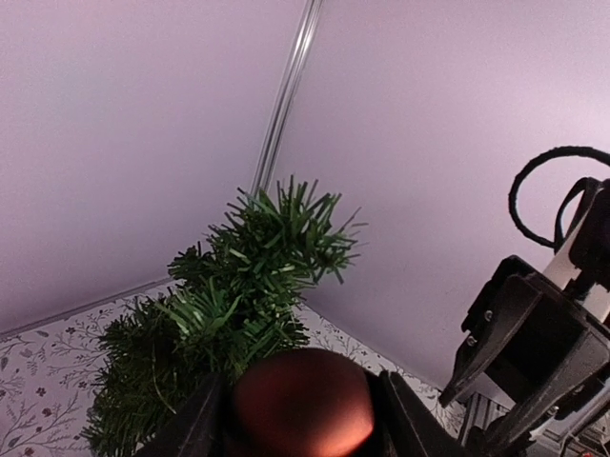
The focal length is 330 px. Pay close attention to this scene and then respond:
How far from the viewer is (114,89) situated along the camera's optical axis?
43.5 centimetres

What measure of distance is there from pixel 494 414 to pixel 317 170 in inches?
28.63

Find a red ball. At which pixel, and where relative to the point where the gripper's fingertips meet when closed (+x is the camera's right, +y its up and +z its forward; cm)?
(299, 395), offset (-0.1, 1.2, -2.6)

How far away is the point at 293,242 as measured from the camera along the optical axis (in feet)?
0.446

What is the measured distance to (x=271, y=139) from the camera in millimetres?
807

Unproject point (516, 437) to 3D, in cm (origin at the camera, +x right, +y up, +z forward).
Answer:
(8.5, -8.5, 9.1)

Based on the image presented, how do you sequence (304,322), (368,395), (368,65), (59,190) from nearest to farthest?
1. (368,395)
2. (59,190)
3. (368,65)
4. (304,322)

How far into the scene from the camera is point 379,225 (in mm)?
706

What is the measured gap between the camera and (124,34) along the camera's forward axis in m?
0.399

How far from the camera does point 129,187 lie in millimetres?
549

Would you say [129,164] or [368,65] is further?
[368,65]

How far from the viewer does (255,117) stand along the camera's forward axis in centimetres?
74.4

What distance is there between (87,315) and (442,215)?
0.740 meters

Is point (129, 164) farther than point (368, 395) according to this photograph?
Yes

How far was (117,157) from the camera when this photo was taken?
19.74 inches

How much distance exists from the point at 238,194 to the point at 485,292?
0.713m

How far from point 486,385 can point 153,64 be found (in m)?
0.964

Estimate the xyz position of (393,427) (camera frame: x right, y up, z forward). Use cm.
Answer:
(2.3, -5.2, 6.9)
